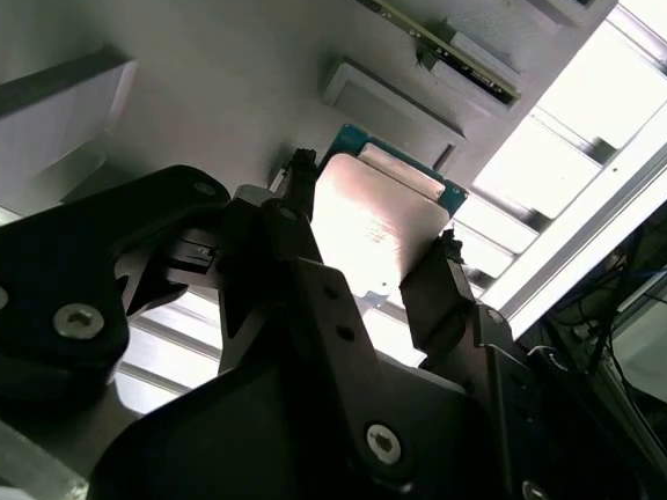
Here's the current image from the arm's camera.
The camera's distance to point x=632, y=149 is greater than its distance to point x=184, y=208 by 99 millimetres.
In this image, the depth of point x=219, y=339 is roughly 262 millimetres.
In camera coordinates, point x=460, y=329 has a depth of 121 millimetres.
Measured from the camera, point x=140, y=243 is 87 millimetres away.
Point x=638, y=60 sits 178 millimetres from the camera.
